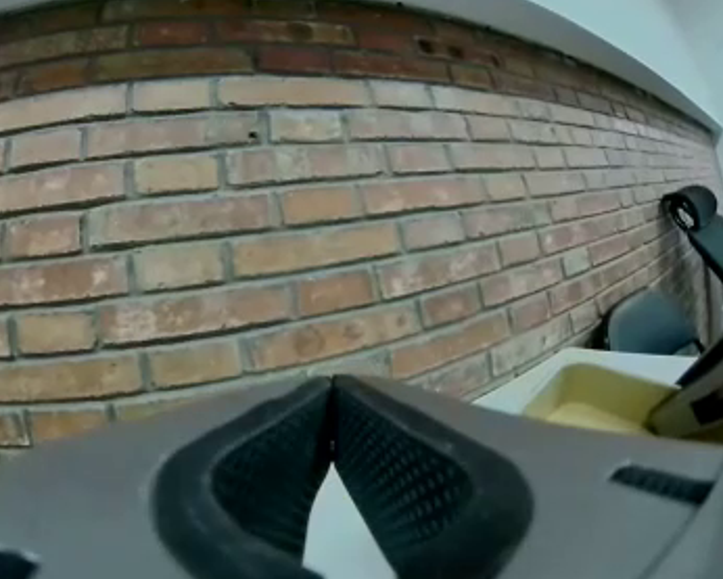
Question: What is the depth value of point (x=184, y=72)? Answer in a sentence.
Answer: It's 321 millimeters away.

Question: What's nearer the camera in this picture, point (x=97, y=82) or point (x=454, y=166)? Answer in a sentence.
Answer: That's point (x=97, y=82).

Question: From the camera, how far is point (x=333, y=164)? Answer in a sentence.
Answer: That's 408 millimeters.

